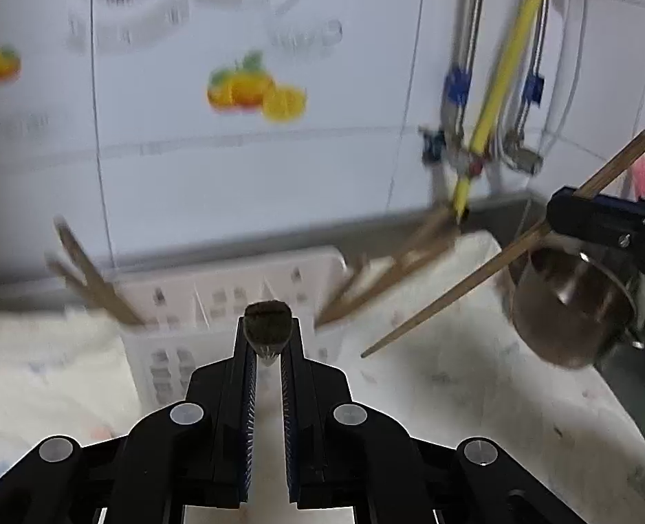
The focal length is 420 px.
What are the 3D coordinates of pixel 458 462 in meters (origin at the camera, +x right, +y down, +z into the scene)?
(0.026, 0.037, 0.069)

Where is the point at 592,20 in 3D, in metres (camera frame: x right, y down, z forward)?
(0.420, -0.341, 0.461)

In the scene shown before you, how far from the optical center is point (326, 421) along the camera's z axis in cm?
8.2

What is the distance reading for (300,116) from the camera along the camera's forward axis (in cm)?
39.9

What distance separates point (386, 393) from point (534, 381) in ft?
0.65

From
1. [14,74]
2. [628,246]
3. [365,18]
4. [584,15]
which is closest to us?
[628,246]

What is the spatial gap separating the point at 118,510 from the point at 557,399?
52.2cm

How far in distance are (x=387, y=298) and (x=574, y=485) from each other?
0.33 metres

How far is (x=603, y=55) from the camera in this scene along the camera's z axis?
0.47 metres

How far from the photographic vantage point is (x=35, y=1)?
220 millimetres

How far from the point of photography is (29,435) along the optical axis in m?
0.30

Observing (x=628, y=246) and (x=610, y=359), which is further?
(x=610, y=359)

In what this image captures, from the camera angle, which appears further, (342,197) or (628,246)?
(342,197)

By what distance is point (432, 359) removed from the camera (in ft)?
1.60

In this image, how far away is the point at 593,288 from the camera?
55.1 cm

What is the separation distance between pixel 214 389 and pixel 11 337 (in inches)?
13.41

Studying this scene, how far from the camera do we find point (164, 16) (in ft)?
0.92

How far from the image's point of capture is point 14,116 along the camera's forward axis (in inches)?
10.29

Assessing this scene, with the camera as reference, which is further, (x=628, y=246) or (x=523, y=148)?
(x=523, y=148)

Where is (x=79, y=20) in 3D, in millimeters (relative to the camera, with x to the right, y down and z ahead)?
(-184, -186, 248)

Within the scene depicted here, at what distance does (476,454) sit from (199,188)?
36.7 cm

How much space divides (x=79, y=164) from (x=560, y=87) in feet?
2.23

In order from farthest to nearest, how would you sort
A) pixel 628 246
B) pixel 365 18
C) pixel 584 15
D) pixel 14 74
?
pixel 584 15 > pixel 365 18 > pixel 14 74 > pixel 628 246
